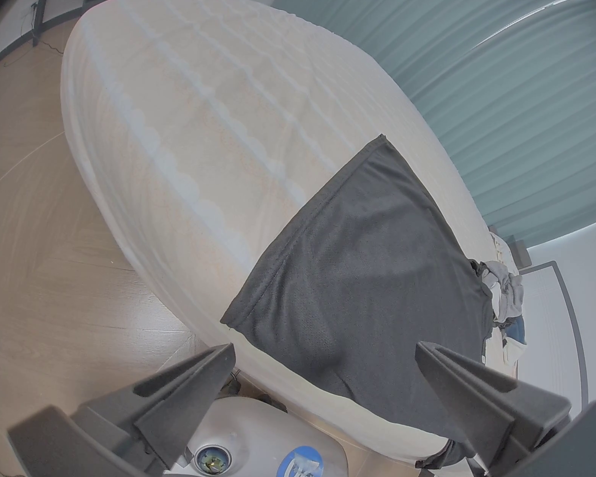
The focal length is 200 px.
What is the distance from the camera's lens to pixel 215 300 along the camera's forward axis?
0.432ft

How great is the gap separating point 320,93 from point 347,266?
0.288m

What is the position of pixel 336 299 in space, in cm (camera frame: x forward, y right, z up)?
(15.6, 3.2, -5.1)

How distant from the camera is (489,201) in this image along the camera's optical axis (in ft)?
3.807

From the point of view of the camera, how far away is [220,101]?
171 millimetres

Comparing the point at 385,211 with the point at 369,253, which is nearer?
the point at 369,253

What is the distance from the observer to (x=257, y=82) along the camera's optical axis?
8.30 inches

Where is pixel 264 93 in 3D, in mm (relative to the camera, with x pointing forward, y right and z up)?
(211, -44, 176)

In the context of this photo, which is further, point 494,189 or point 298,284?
point 494,189

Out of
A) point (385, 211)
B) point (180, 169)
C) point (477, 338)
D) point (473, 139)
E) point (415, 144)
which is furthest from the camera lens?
point (473, 139)

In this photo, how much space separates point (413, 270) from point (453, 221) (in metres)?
0.371

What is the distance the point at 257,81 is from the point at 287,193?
16.9 cm

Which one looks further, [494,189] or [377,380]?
[494,189]

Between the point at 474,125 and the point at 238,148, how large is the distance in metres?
1.727

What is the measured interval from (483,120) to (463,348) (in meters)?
1.616

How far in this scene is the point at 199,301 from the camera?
134 mm

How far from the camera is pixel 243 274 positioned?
0.444ft

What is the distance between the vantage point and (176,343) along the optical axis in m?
0.420

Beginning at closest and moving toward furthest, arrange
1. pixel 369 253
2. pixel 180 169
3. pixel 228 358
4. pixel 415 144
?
pixel 228 358 → pixel 180 169 → pixel 369 253 → pixel 415 144

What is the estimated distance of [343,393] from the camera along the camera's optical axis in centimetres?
13.5

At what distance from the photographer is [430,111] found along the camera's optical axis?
45.13 inches

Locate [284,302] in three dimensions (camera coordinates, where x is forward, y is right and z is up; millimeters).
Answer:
(138, -11, -46)

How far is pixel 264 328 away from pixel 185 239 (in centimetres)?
8.2
